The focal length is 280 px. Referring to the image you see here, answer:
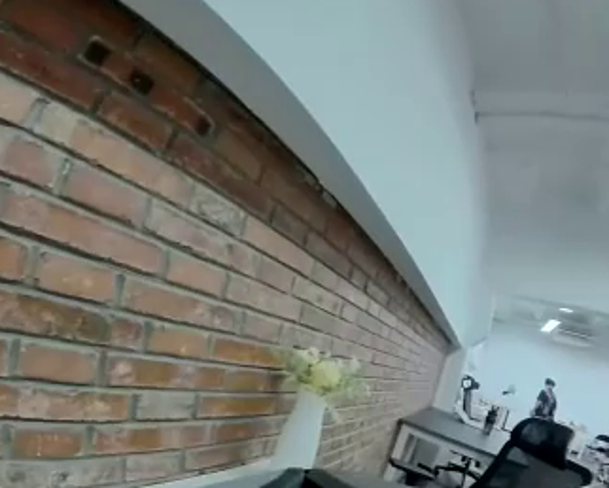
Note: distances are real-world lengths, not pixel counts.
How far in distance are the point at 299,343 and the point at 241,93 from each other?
54.9 cm

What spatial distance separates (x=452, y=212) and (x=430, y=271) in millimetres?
425

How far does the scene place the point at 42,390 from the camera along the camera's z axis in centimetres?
25.5

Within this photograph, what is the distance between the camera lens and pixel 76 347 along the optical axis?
30.1 cm

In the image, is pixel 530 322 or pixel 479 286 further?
pixel 530 322

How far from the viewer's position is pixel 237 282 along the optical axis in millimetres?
529

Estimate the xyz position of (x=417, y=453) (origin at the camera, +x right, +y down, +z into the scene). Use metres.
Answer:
(1.239, 2.118, 2.343)

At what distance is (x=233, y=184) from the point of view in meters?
0.523

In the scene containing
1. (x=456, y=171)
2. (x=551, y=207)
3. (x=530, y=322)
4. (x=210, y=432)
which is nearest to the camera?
(x=210, y=432)

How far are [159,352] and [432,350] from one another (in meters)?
2.097

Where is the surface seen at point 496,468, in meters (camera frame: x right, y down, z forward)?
(0.914, 0.950, 0.890)

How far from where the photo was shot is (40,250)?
11.02 inches

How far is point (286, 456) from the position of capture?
0.479 m

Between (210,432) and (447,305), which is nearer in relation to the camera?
(210,432)

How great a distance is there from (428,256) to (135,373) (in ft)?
3.315

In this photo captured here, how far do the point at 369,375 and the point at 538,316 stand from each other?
500.8cm

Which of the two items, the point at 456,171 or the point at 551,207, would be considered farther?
the point at 551,207

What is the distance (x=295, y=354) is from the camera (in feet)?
1.871

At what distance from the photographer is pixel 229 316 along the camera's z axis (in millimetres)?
513

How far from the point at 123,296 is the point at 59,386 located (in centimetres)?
15.6

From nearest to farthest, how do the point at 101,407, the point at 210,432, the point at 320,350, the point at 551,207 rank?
1. the point at 101,407
2. the point at 210,432
3. the point at 320,350
4. the point at 551,207

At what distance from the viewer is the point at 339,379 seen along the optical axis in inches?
20.55

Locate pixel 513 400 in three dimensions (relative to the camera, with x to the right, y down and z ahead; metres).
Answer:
(3.692, 2.432, 3.786)
